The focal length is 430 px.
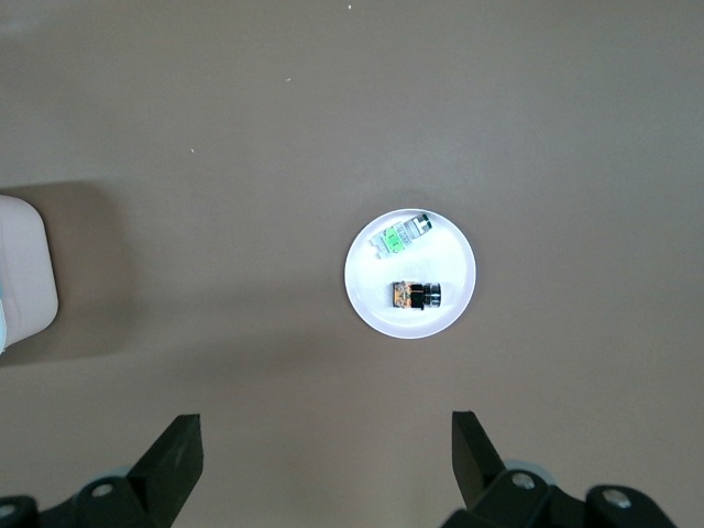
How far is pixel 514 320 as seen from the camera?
2.035 ft

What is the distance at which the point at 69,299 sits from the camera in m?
0.62

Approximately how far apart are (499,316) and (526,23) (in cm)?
40.7

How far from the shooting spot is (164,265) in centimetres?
61.4

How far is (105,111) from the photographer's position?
0.59 metres

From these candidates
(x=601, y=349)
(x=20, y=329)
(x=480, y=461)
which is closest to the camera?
(x=480, y=461)

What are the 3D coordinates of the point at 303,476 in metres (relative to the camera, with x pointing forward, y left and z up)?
(0.648, 0.079, -0.323)

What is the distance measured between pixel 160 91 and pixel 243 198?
18.6 cm

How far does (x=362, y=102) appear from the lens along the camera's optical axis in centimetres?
58.7

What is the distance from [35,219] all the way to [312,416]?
1.580ft

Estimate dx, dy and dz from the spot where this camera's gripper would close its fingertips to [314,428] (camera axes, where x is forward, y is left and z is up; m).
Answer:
(0.476, 0.050, -0.185)

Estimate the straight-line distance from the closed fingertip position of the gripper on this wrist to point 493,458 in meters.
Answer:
0.07

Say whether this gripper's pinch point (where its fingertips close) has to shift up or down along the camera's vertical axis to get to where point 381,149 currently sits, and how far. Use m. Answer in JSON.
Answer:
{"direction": "up", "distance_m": 0.223}

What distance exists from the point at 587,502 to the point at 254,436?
0.61 metres

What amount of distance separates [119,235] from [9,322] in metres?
0.17

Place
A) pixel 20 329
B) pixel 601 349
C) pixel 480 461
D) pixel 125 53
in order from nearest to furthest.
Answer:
pixel 480 461
pixel 20 329
pixel 125 53
pixel 601 349

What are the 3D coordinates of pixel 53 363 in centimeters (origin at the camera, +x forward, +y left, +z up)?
(63.1, 45.1, -14.6)

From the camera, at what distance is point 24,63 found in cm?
58.4

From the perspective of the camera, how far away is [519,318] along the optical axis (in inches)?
24.41

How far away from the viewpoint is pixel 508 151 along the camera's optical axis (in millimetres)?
593

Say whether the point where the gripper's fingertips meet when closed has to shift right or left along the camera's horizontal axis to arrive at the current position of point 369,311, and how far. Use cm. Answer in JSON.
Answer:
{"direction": "right", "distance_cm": 3.2}

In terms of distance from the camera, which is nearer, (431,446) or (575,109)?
(575,109)

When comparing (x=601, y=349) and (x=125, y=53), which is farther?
(x=601, y=349)

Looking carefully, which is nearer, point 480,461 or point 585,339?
point 480,461

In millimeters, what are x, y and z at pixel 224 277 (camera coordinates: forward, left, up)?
(615, 187, -17)

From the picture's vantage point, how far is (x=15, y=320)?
525 millimetres

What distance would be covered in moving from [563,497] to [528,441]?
2.005 ft
